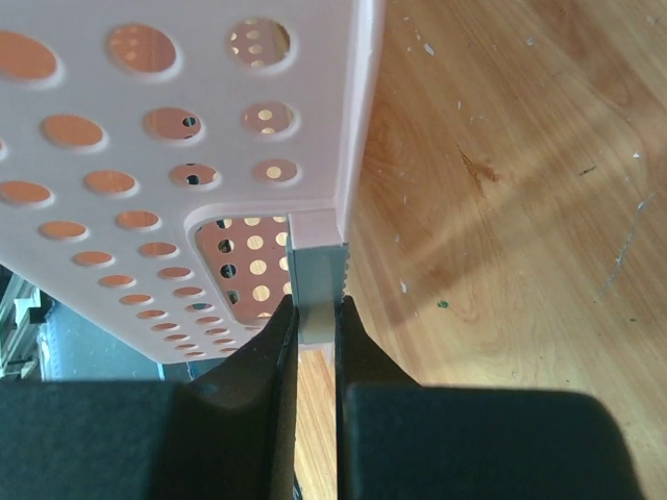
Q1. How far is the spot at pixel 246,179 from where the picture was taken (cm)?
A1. The scene depth at the spot at pixel 246,179 is 10.5 centimeters.

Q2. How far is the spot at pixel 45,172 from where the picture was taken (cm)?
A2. The scene depth at the spot at pixel 45,172 is 9.1 centimeters.

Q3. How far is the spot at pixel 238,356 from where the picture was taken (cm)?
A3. The scene depth at the spot at pixel 238,356 is 9.3 centimeters.

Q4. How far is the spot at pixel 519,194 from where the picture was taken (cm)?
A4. The scene depth at the spot at pixel 519,194 is 19.6 centimeters.

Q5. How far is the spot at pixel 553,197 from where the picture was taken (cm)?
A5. The scene depth at the spot at pixel 553,197 is 18.6 centimeters.

